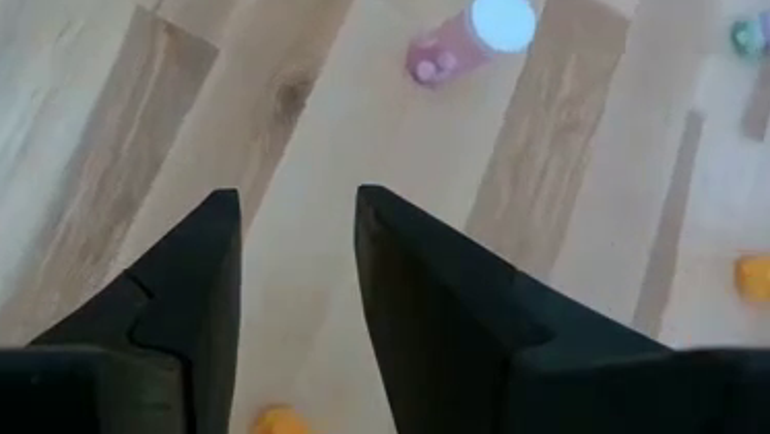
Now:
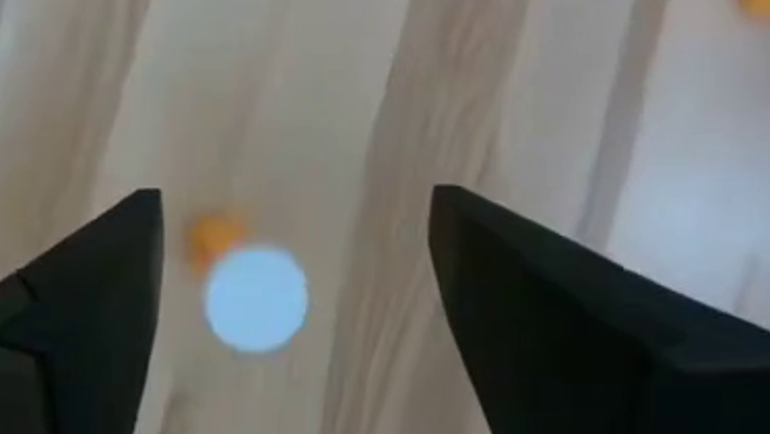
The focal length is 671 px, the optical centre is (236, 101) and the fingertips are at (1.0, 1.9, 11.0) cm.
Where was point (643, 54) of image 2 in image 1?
[653, 320]
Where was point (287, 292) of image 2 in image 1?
out of view
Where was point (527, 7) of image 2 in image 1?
[557, 261]
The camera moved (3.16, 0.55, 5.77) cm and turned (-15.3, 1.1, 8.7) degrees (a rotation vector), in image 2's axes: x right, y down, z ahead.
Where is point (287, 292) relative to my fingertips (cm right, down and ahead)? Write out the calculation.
Same point in image 1: out of view, so can't triangulate
Depth ~ 17.3 cm
Right of the camera = (x - centre x) * depth / focal length = (287 - 236) * 17.3 / 671 = 1.3 cm
Down from the camera = (y - centre y) * depth / focal length = (292 - 101) * 17.3 / 671 = 4.9 cm
Offset = (right, down, depth) - fingertips = (1.3, 4.9, 17.3) - (1.0, 1.9, 11.0) = (0.3, 3.0, 6.3) cm
Would closing now pinch that exact spot? no
